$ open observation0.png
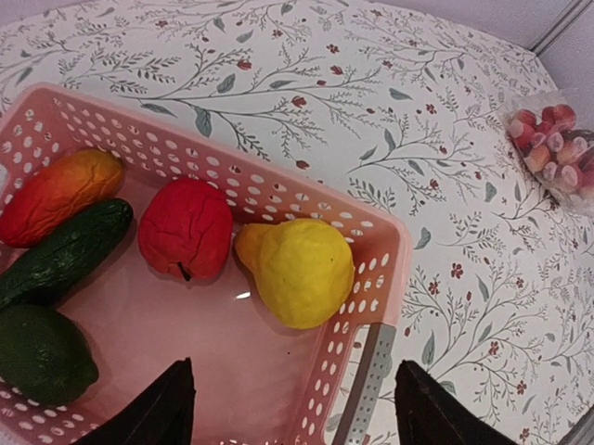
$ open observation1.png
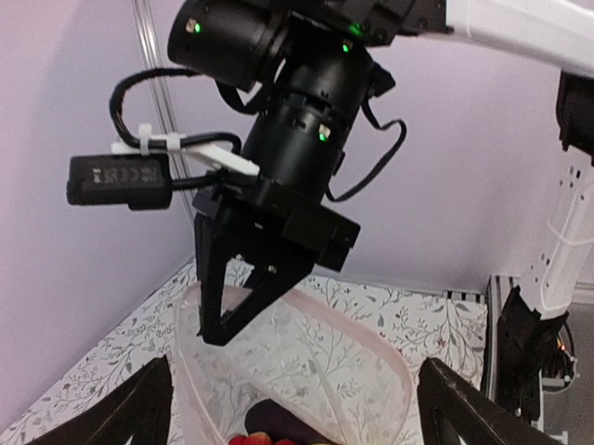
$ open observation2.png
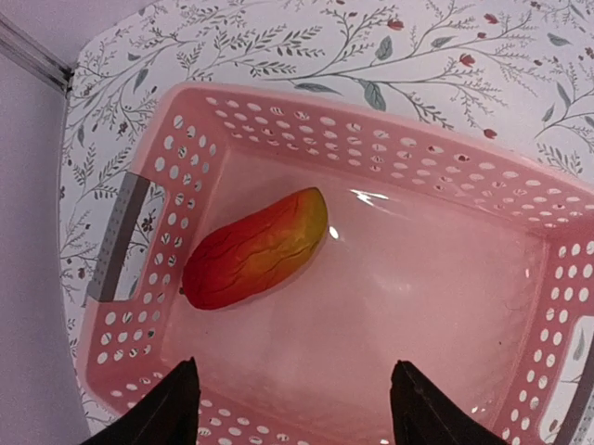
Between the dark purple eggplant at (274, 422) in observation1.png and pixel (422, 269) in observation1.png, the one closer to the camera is the dark purple eggplant at (274, 422) in observation1.png.
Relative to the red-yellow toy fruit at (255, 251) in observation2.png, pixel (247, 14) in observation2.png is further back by 4in.
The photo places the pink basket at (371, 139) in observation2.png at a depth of 7in.
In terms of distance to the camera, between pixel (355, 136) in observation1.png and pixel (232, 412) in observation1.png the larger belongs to pixel (355, 136) in observation1.png.
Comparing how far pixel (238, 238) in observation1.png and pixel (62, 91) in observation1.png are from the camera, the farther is pixel (62, 91) in observation1.png.
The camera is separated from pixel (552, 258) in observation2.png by 7in.
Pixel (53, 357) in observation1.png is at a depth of 19in.
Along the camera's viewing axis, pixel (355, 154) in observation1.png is 22in out.
